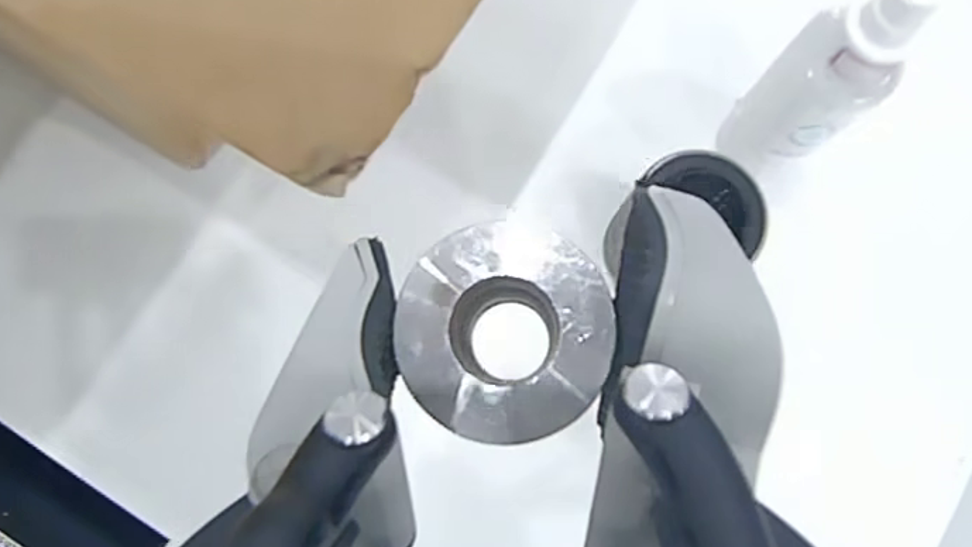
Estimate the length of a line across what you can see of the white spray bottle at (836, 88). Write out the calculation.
Physical span ≈ 3.8 cm
Endpoints: (787, 45), (864, 113)
Span in pixels = sqrt((864 - 787)^2 + (113 - 45)^2) = 103 px
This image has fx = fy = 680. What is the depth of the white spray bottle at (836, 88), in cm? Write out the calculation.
Distance from the camera = focal length * physical span / span in pixels = 680 * 3.8 / 103 = 25.1 cm
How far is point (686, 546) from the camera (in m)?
0.073
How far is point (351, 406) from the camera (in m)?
0.091
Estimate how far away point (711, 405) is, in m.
0.095
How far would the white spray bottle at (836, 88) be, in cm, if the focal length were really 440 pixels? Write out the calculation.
Distance from the camera = focal length * physical span / span in pixels = 440 * 3.8 / 103 = 16.2 cm
